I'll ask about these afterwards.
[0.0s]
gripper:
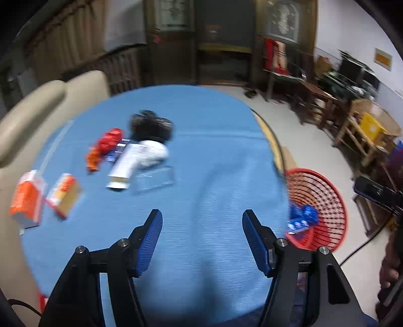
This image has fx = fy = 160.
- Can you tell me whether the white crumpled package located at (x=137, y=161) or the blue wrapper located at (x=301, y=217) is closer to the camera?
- The white crumpled package
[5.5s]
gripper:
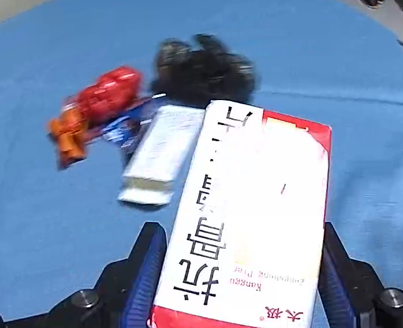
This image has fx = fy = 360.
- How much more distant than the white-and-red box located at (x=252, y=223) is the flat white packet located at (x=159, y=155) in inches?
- Approx. 9.2in
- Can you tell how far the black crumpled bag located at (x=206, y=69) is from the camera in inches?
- Approx. 14.3in
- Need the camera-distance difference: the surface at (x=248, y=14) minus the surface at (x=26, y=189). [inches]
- Approx. 8.7in
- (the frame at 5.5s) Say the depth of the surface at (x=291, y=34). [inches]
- Approx. 19.8in
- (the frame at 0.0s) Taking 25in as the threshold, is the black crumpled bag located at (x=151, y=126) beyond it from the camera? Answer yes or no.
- No
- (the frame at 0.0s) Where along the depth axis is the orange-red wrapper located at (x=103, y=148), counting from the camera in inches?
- Approx. 12.1in
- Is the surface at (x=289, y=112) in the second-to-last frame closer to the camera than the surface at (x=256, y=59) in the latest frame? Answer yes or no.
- No
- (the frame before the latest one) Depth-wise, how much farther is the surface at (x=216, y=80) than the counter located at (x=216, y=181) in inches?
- Approx. 86.5in
